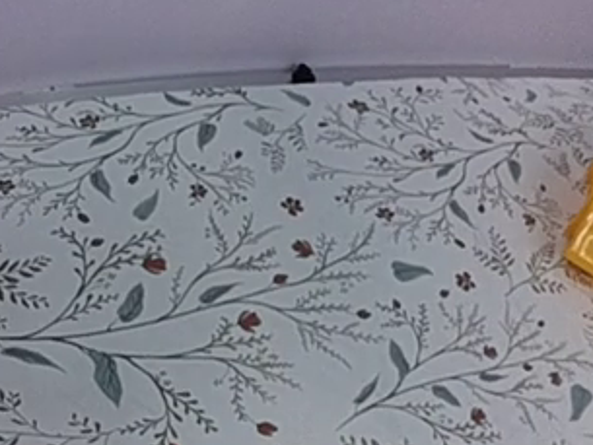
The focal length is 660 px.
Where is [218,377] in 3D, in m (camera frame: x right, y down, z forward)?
(-0.047, 0.094, 0.393)

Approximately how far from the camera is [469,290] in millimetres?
485

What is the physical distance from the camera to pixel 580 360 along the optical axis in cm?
46.7

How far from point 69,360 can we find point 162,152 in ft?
0.619

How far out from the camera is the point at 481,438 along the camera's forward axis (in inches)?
16.03

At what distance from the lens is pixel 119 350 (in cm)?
38.8

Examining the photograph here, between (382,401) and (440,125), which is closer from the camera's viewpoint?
(382,401)

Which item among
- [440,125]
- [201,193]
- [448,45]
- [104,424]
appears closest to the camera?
[104,424]

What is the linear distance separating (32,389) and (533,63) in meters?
0.654

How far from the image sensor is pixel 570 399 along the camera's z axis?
0.443 metres

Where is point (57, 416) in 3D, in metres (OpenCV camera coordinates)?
(-0.136, 0.111, 0.351)

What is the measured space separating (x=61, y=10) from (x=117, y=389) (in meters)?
0.305

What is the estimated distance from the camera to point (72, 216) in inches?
17.44

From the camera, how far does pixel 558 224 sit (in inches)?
21.92

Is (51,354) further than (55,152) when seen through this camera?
No

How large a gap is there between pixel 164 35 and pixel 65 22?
89mm

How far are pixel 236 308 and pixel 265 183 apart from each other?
0.115 meters

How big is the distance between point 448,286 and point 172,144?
236 mm

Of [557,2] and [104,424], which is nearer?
[104,424]

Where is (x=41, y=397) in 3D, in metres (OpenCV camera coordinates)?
(-0.147, 0.102, 0.356)

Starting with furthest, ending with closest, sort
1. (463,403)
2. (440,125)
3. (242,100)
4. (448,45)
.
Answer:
(448,45), (440,125), (242,100), (463,403)

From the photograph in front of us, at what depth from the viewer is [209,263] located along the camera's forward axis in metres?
0.445

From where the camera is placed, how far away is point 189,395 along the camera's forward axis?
381 millimetres
